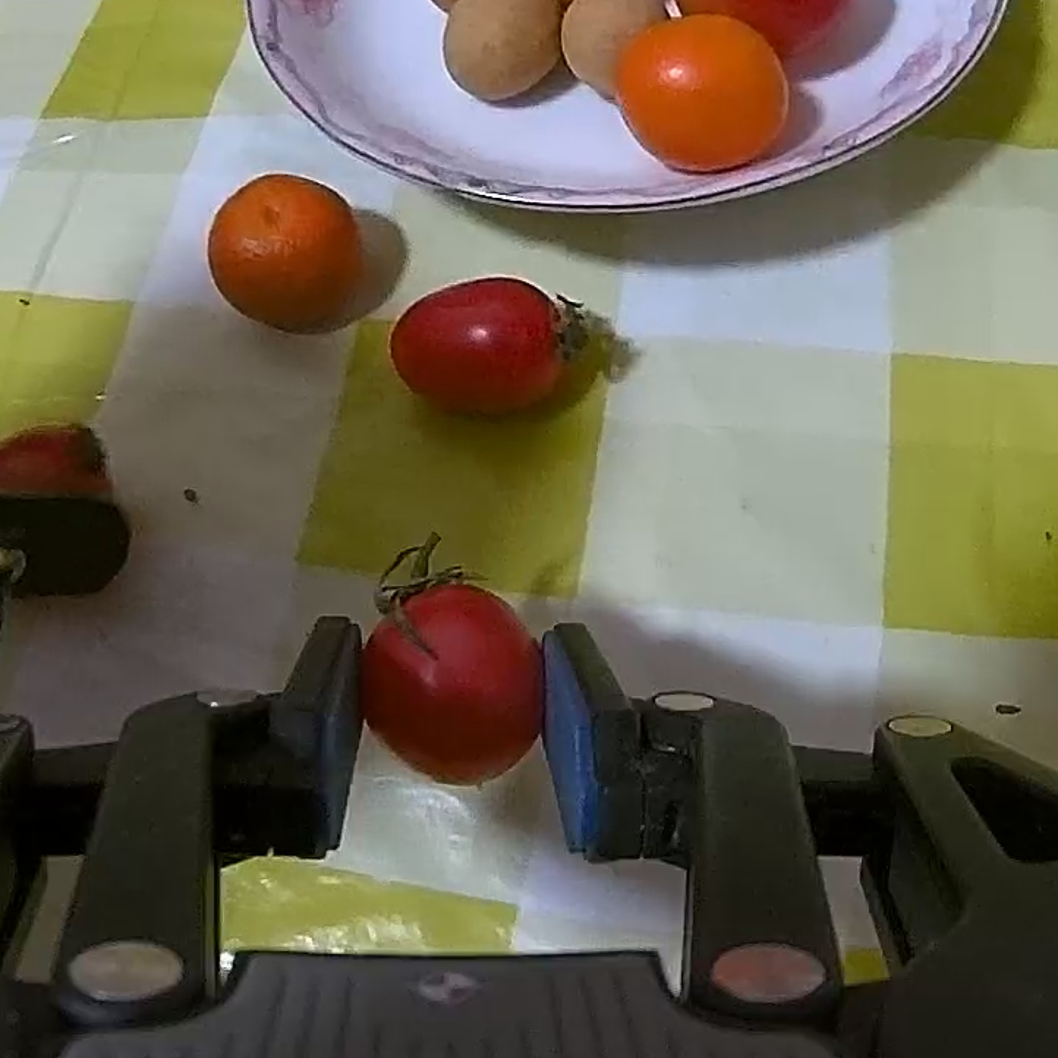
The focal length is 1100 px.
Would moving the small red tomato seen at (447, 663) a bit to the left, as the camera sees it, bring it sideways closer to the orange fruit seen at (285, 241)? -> yes
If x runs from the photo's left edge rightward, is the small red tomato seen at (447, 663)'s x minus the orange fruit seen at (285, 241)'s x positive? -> yes
